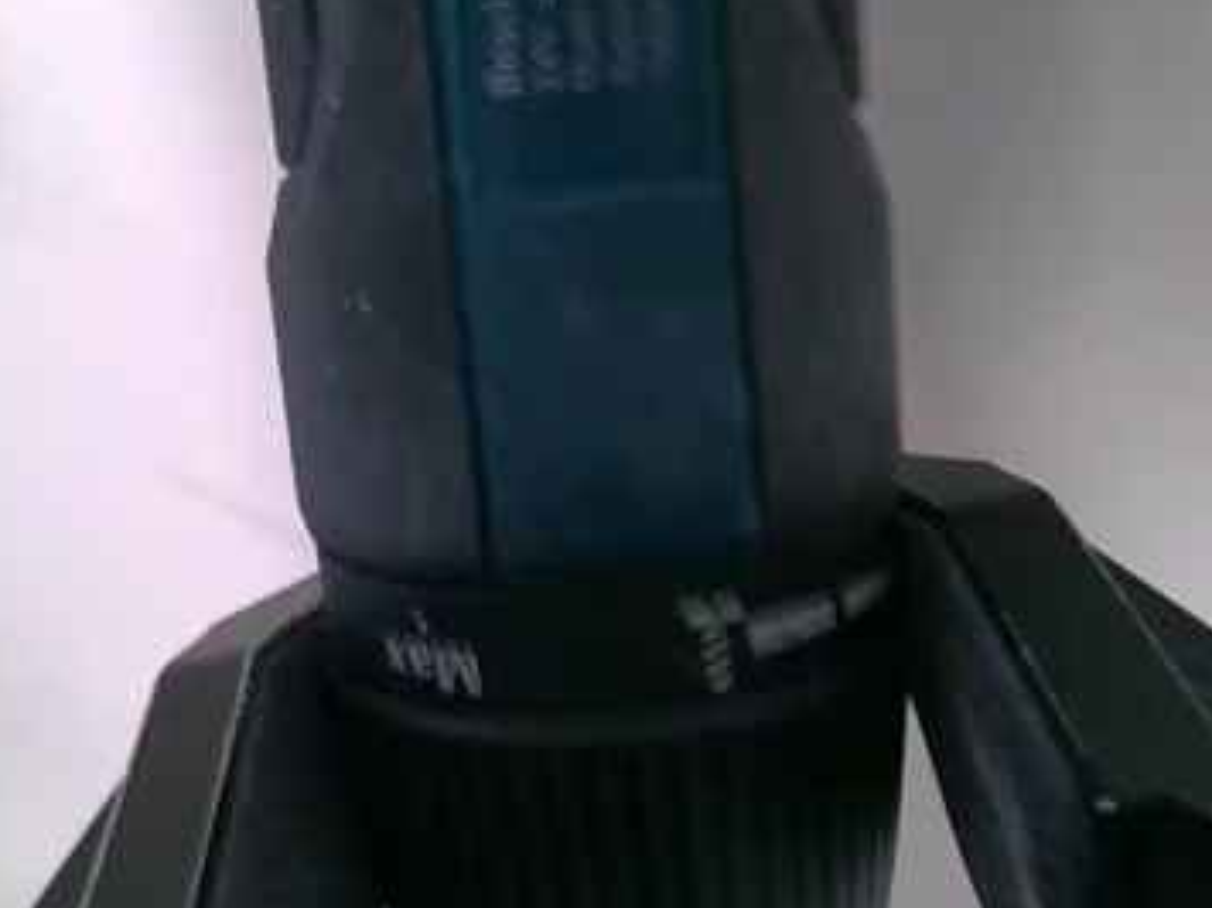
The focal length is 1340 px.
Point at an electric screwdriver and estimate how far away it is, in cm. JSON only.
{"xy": [588, 322], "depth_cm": 6.7}
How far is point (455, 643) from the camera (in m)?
0.074
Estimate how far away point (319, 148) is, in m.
0.070
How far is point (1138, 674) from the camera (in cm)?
6.5
